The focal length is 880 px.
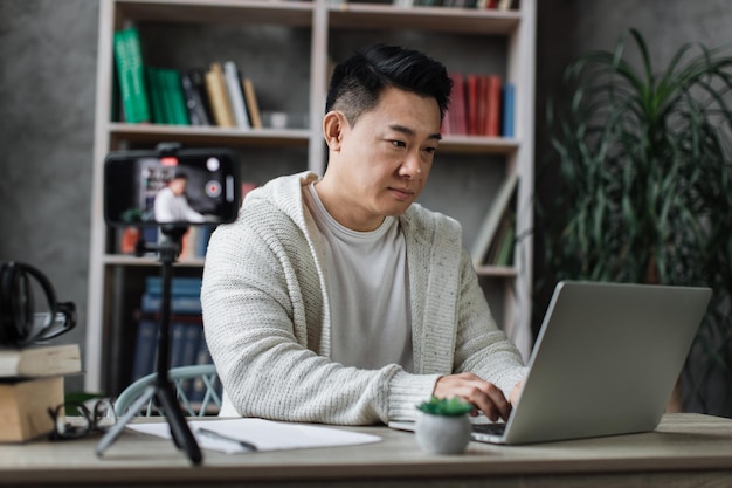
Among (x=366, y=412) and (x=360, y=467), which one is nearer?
(x=360, y=467)

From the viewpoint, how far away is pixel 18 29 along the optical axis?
3336 millimetres

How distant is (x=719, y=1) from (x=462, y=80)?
3.06 ft

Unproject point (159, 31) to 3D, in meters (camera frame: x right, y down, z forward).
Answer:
(-0.79, -0.82, 3.38)

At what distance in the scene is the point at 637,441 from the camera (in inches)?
47.6

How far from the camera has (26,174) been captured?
330 cm

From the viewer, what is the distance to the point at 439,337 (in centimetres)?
175

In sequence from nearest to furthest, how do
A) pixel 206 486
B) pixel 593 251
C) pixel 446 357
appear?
pixel 206 486 < pixel 446 357 < pixel 593 251

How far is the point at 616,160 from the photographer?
2.82m

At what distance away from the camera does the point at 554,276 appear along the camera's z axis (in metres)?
2.92

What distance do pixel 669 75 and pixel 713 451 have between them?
1.88 metres

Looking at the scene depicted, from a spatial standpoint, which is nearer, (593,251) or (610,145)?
(593,251)

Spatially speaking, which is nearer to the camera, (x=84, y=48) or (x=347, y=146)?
(x=347, y=146)

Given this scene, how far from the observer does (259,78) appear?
134 inches

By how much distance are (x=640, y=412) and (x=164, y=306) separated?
72 cm

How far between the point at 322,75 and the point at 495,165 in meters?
0.81

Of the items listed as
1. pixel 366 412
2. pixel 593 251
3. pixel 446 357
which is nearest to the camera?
pixel 366 412

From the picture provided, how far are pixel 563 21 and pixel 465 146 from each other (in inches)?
28.8

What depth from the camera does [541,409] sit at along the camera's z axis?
1.11 meters

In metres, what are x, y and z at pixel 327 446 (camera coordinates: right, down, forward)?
(-0.05, 0.24, 1.05)

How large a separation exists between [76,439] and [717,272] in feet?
7.05

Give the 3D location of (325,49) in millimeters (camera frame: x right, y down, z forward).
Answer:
(-144, -695, 3146)

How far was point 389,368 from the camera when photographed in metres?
1.31
